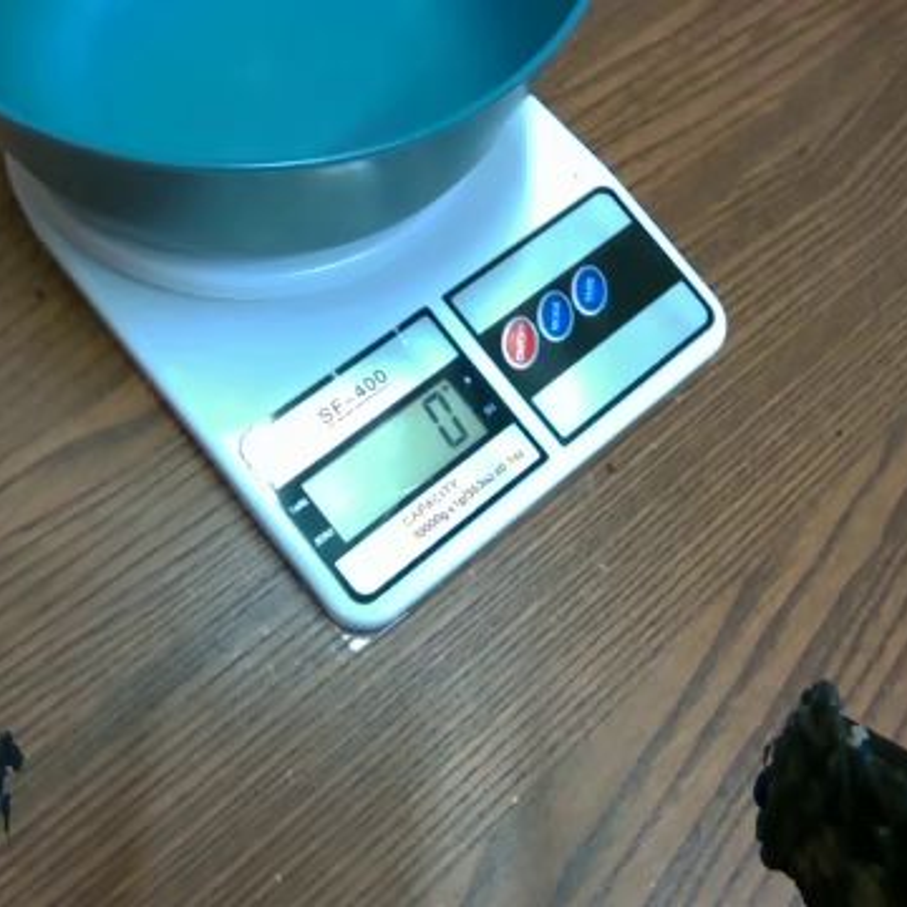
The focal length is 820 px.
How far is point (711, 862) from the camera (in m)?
0.214
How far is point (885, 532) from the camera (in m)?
0.249
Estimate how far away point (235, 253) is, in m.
0.198
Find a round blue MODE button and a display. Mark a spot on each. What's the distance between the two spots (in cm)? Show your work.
Round blue MODE button: pixel (555, 313), depth: about 24.2 cm
Display: pixel (432, 429), depth: about 22.7 cm
Difference in the image plane: about 5.1 cm
Depth difference = 24.2 - 22.7 = 1.5 cm
Distance = sqrt(difference in the image plane^2 + depth difference^2) = sqrt(5.1^2 + 1.5^2) = 5.3 cm
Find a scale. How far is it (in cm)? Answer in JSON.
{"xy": [399, 376], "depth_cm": 22.9}
